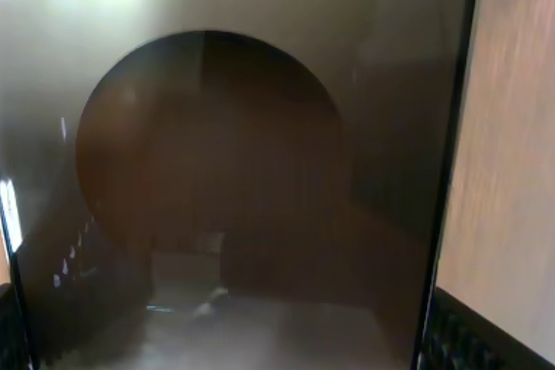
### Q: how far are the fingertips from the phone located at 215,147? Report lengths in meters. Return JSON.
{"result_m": 0.036}

